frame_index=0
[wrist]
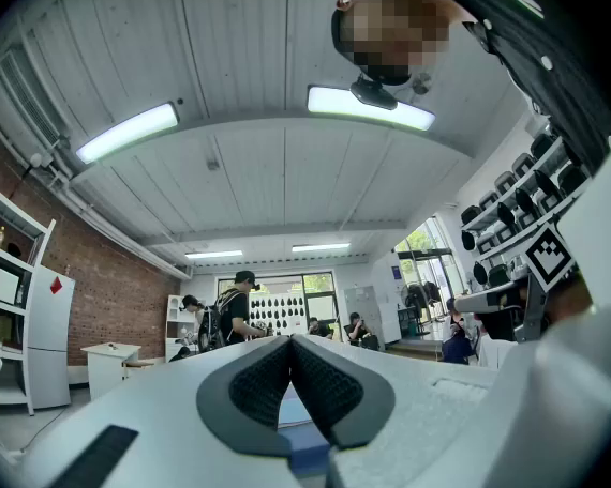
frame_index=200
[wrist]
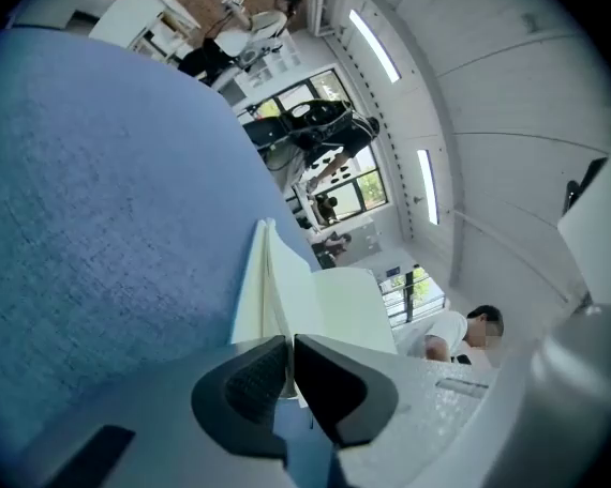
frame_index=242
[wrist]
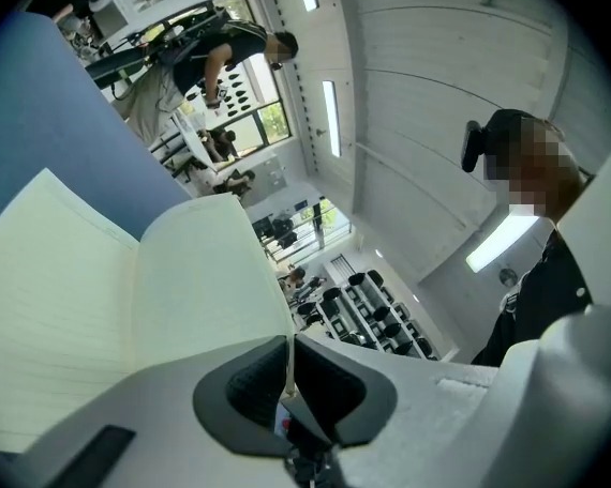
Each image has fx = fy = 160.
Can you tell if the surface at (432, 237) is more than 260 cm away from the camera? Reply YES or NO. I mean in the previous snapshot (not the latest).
YES
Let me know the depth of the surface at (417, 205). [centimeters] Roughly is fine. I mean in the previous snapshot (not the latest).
356
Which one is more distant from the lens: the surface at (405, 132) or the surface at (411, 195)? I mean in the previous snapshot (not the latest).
surface at (411, 195)
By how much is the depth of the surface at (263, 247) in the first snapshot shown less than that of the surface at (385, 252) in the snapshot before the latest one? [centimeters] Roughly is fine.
90
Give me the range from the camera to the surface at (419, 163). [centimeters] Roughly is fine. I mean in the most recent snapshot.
181
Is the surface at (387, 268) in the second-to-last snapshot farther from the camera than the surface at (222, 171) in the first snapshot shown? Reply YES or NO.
YES
